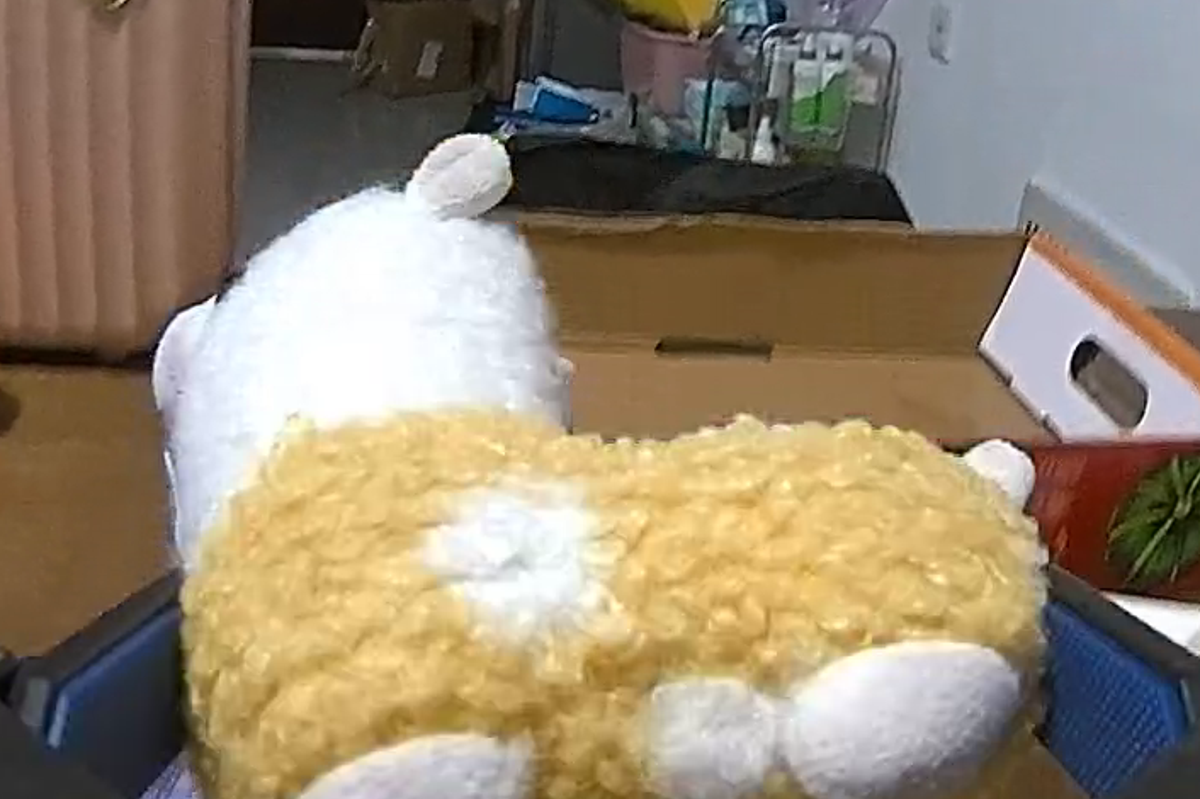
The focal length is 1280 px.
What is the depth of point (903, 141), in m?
2.174
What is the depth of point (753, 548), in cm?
12.1
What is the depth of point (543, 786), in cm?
10.6
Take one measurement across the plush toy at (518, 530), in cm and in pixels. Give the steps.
Real span: about 9.2 cm
Endpoints: (177, 547), (1020, 506)
Apparent span = sqrt((1020 - 177)^2 + (547 - 506)^2) = 844 px
